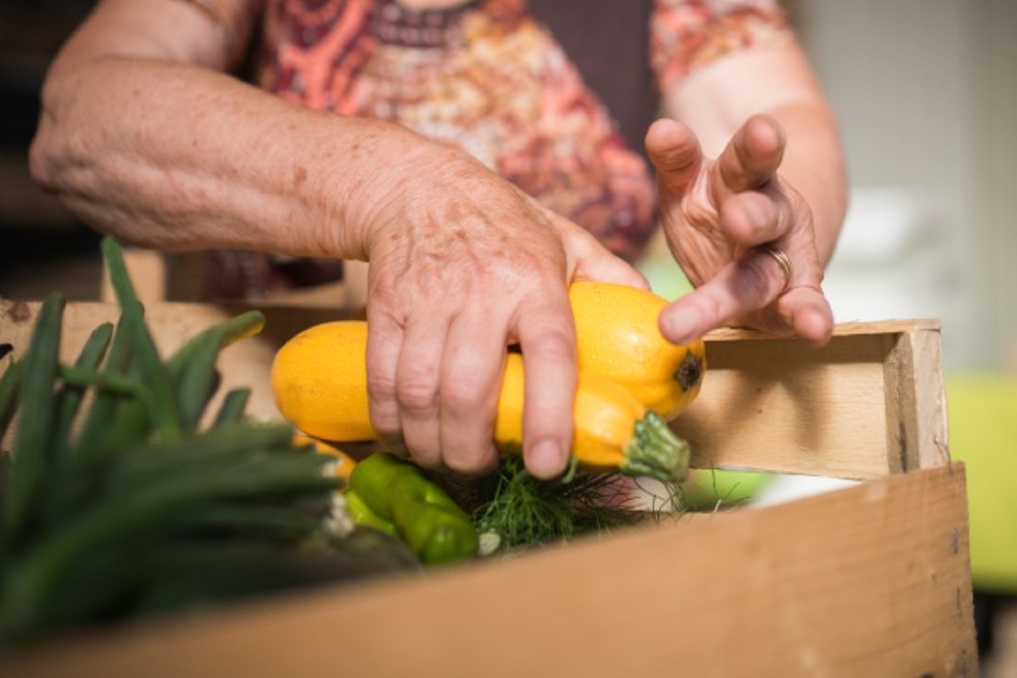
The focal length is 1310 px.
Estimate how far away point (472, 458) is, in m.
0.610
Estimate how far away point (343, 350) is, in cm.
67.7
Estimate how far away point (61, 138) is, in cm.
81.7
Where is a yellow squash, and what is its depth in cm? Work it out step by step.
Location: (343, 405)
Endpoints: (272, 372), (685, 446)
Apparent span = √((685 − 272)² + (446 − 372)²) = 420 px
Real span ≈ 21.5 cm
Depth = focal length × real span ÷ apparent span = 1310 × 21.5 ÷ 420 = 67.1 cm
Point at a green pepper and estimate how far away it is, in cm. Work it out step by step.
Location: (414, 509)
Endpoints: (358, 463), (472, 556)
Apparent span = √((472 − 358)² + (556 − 463)²) = 147 px
Real span ≈ 7.1 cm
Depth = focal length × real span ÷ apparent span = 1310 × 7.1 ÷ 147 = 63.3 cm
